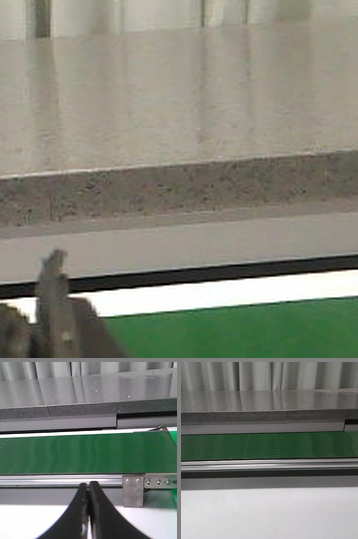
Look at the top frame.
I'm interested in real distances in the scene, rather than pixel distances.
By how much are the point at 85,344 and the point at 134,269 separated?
1.772ft

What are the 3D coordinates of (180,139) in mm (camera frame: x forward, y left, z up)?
(666, -1, 31)

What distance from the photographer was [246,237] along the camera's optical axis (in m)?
0.646

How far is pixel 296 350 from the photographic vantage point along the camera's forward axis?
41.8 cm

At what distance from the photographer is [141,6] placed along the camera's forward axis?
1165mm

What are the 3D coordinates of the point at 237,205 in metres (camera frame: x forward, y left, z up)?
(0.632, -0.041, -0.019)

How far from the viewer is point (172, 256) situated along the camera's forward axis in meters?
0.638

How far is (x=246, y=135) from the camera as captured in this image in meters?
0.675

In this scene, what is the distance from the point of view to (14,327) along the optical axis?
10.0cm

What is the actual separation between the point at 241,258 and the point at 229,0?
24.06 inches

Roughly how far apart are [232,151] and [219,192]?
3.4 centimetres

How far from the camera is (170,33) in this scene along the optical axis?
1.146 m

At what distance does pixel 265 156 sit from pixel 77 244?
0.487ft

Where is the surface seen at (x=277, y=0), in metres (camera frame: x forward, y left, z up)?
(1.197, -0.131, 0.242)

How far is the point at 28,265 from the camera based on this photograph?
2.013 ft

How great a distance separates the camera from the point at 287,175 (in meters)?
0.632
